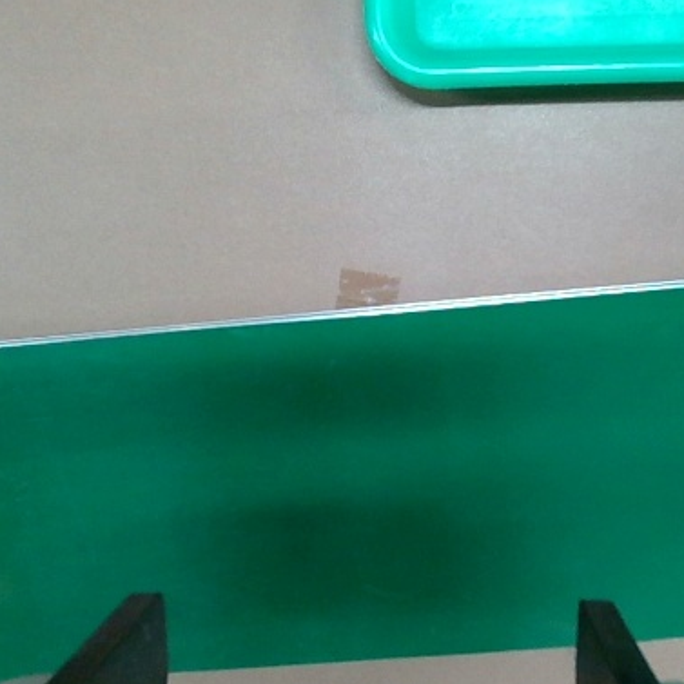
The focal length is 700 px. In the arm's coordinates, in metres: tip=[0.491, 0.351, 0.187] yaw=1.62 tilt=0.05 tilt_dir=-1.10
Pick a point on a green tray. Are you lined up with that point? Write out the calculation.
Green tray: pixel (474, 4)
Where the gripper would land: (407, 468)
Error right in the image ~ 0.029 m
Error up in the image ~ 0.201 m
Image right, in the arm's axes = (cos(yaw), sin(yaw)) = (cos(1.62), sin(1.62)) = (-0.049, 0.999)
Image up, in the arm's axes = (-sin(yaw), cos(yaw)) = (-0.999, -0.049)
Move = error right * image right + error up * image up = 0.029 * (-0.049, 0.999) + 0.201 * (-0.999, -0.049) = (-0.202, 0.019) m
New position = tip + move = (0.491, 0.351) + (-0.202, 0.019) = (0.289, 0.370) m
Distance to move = sqrt((-0.202)**2 + 0.019**2) = 0.203 m
Lined up (within 0.02 m)? 0.203 >= 0.02, so no
